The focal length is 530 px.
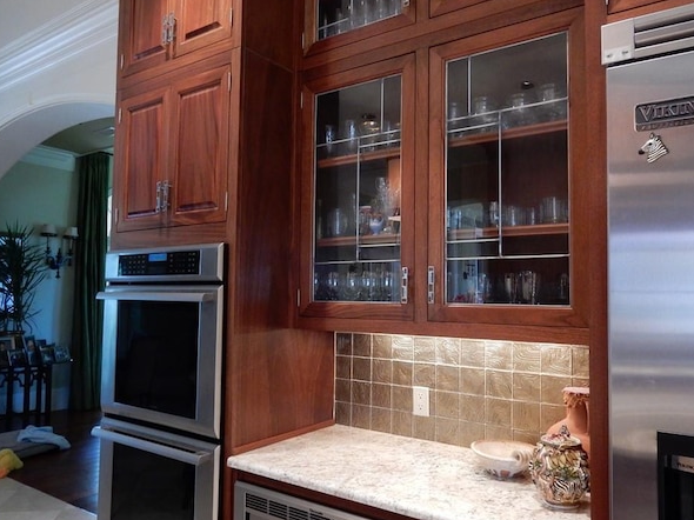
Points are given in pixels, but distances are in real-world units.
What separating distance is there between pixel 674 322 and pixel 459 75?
1049mm

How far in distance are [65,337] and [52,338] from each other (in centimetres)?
15

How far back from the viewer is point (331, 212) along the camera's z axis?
6.62 feet

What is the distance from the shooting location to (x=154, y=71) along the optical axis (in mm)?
2141

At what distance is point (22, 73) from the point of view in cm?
390

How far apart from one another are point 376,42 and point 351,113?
261 mm

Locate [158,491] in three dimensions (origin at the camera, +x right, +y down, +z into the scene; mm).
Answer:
(-689, 843, 1925)

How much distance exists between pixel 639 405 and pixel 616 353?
0.35ft

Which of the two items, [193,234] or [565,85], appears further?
[193,234]

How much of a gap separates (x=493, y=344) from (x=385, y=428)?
57cm

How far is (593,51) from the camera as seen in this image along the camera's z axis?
1.18 metres

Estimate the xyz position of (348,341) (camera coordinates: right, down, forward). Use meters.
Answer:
(0.01, 0.34, 2.22)

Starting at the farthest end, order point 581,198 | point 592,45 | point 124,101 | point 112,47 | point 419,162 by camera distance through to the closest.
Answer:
point 112,47, point 124,101, point 419,162, point 581,198, point 592,45

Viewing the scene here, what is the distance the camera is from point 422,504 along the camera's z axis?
1.40 meters

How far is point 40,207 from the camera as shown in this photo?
6.17 metres

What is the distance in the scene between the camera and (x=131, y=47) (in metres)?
2.24

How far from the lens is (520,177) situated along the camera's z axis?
1.62 metres

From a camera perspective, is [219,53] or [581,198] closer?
[581,198]

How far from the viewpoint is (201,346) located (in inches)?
71.1

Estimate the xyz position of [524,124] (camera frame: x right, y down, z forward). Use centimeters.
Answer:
(54, -42, 162)

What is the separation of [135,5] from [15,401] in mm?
5344

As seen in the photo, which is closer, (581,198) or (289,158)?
(581,198)

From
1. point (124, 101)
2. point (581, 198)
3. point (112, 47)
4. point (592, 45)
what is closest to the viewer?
point (592, 45)
